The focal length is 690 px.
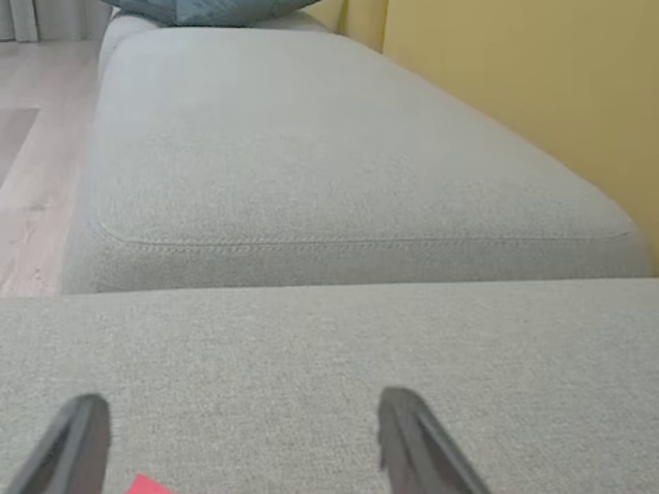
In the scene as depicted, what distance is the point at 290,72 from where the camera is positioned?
1.114m

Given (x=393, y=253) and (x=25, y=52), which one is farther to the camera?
(x=25, y=52)

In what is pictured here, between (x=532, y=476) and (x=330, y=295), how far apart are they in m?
0.186

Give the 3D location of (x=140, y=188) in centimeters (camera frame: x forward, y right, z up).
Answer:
(64.6, -17.8, 5.6)

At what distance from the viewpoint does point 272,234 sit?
60.4cm

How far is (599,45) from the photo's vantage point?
87.6cm

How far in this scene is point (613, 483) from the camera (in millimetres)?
277

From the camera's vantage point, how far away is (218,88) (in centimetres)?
96.2

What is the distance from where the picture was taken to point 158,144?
0.744 m

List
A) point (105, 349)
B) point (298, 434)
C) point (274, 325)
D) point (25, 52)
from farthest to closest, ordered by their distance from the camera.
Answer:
point (25, 52)
point (274, 325)
point (105, 349)
point (298, 434)

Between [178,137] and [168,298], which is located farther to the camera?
[178,137]

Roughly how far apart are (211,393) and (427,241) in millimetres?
359

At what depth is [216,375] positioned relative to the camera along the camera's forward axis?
1.066 ft

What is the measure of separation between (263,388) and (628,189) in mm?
609

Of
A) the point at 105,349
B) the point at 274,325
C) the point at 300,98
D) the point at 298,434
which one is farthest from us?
the point at 300,98

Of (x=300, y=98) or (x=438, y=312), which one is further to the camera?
(x=300, y=98)

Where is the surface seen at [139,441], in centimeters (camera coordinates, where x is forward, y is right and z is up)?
(27.3, -7.9, -8.1)

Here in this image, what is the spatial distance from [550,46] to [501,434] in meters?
0.781

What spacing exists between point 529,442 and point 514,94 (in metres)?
0.828

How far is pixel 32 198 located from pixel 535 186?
1.198 meters

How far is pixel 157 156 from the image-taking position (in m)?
0.710

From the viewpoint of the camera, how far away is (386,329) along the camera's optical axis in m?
0.387

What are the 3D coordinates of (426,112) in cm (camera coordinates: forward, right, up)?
(94.4, 12.1, 17.0)
